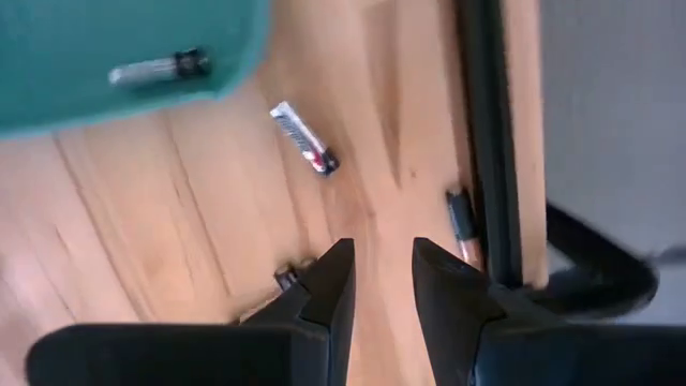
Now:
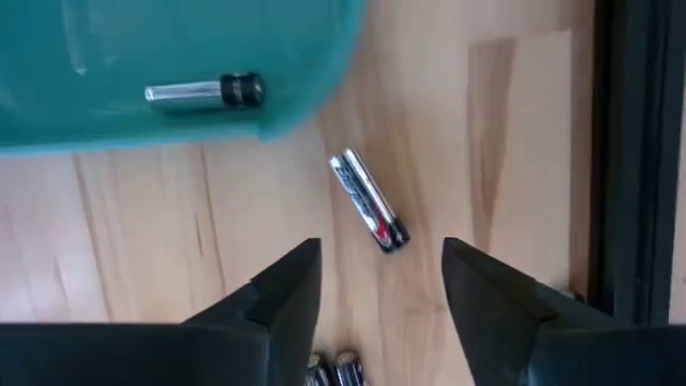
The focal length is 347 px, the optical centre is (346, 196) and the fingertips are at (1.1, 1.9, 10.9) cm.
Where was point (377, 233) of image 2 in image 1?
[315, 162]
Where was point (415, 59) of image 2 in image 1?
[324, 23]
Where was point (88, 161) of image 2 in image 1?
[68, 141]
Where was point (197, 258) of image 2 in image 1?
[179, 208]
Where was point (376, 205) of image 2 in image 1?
[311, 141]
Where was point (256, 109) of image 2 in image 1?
[205, 78]
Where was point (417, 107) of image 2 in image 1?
[331, 62]
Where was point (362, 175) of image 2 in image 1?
[297, 120]
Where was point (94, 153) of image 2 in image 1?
[72, 134]
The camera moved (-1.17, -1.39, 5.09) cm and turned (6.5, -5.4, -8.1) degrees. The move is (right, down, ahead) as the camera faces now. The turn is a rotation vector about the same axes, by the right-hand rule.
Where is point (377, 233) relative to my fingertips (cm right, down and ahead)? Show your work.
Same point in image 1: (315, 162)
Lens distortion: small
Corrected for the turn = (315, 162) rotated by (-6.5, 5.4, 8.1) degrees = (350, 200)
Parallax in y = 200 - 233 = -33 px
Pixels from centre = 200 - 196 = 4 px
Depth = (focal length * move down - pixels from centre * move ahead) / parallax = (347 * (-1.39) - 4 * 5.09) / (-33) = (-482.33 - 20.36) / (-33) = -502.69 / (-33) = 15.2 cm
Right of the camera = (x - centre x) * depth / focal length = (377 - 346) * 15.2 / 347 = 1.4 cm
Down from the camera = (y - centre y) * depth / focal length = (233 - 196) * 15.2 / 347 = 1.6 cm
Offset = (right, down, depth) - fingertips = (1.4, 1.6, 15.2) - (1.1, 1.9, 10.9) = (0.3, -0.3, 4.3) cm
Would closing now pinch that exact spot? no
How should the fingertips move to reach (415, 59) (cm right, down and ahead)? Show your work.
Same point in image 1: (324, 23)
Lens distortion: small
Corrected for the turn = (324, 23) rotated by (-6.5, 5.4, 8.1) degrees = (378, 70)
Parallax in x = 378 - 415 = -37 px
Pixels from centre = 378 - 346 = 32 px
Depth = (focal length * move right - pixels from centre * move ahead) / parallax = (347 * (-1.17) - 32 * 5.09) / (-37) = (-405.99 - 162.88) / (-37) = -568.87 / (-37) = 15.4 cm
Right of the camera = (x - centre x) * depth / focal length = (415 - 346) * 15.4 / 347 = 3.1 cm
Down from the camera = (y - centre y) * depth / focal length = (59 - 196) * 15.4 / 347 = -6.1 cm
Offset = (right, down, depth) - fingertips = (3.1, -6.1, 15.4) - (1.1, 1.9, 10.9) = (2.0, -8.0, 4.5) cm
Would closing now pinch that exact spot? no
